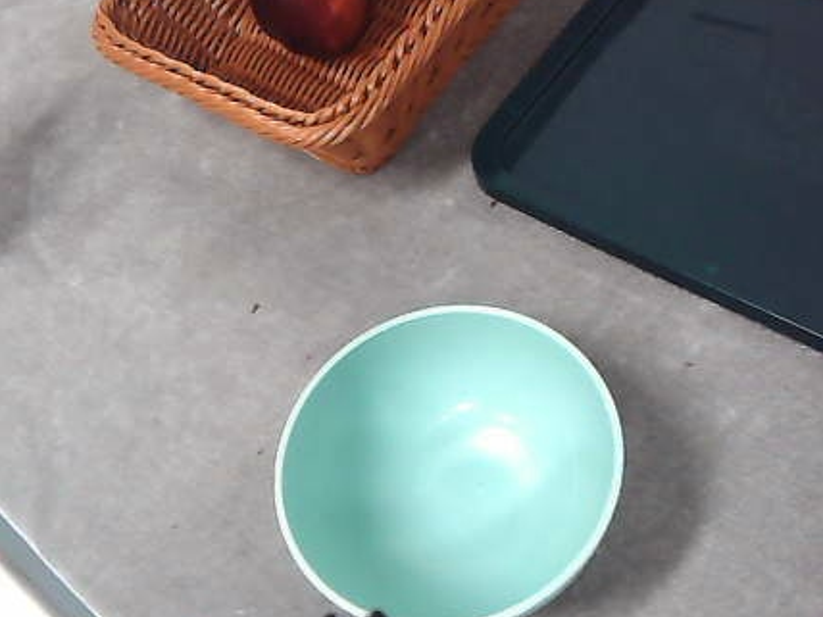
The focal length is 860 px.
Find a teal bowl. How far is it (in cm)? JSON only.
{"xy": [448, 468], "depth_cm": 34.7}
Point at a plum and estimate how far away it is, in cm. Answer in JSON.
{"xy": [310, 4], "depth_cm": 42.1}
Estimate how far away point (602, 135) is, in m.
0.389
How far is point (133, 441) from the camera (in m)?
0.410
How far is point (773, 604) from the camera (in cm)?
29.3
